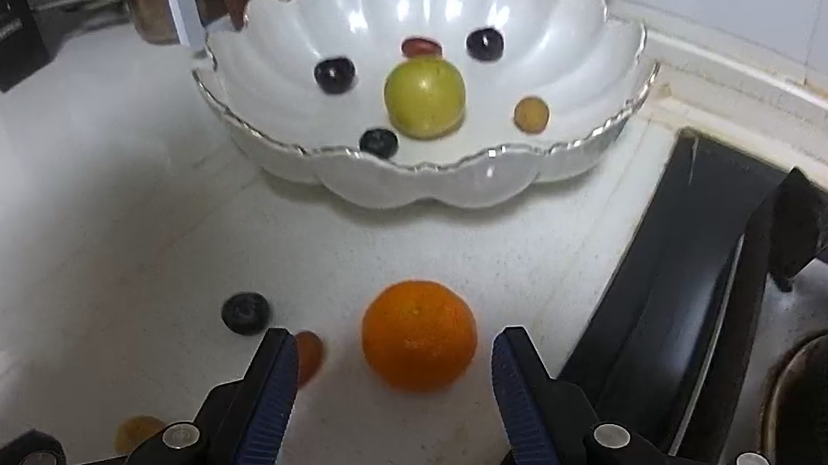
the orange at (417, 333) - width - 44 mm.
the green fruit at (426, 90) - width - 47 mm.
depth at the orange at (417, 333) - 181 mm.
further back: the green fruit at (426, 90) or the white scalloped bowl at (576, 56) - The white scalloped bowl.
